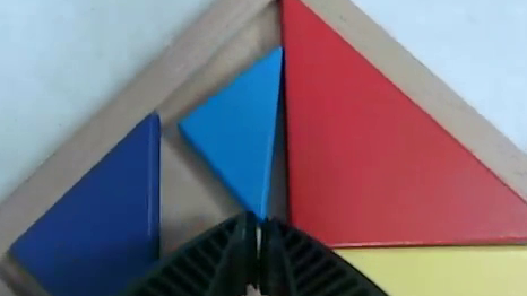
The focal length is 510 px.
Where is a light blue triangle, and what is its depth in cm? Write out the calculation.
Position in the image: (230, 128)
Endpoints: (180, 122), (273, 133)
Size in pixels = sqrt((273 - 180)^2 + (133 - 122)^2) = 94 px
Real size: about 2.4 cm
Distance = focal length * real size / size in pixels = 510 * 2.4 / 94 = 13.0 cm
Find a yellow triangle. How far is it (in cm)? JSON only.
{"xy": [466, 294], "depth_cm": 12.9}
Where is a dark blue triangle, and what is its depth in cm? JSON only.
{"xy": [94, 243], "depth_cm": 12.7}
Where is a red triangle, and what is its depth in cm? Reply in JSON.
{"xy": [380, 177], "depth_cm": 13.2}
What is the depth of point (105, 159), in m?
0.131
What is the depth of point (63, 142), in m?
0.134
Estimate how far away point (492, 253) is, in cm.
13.1
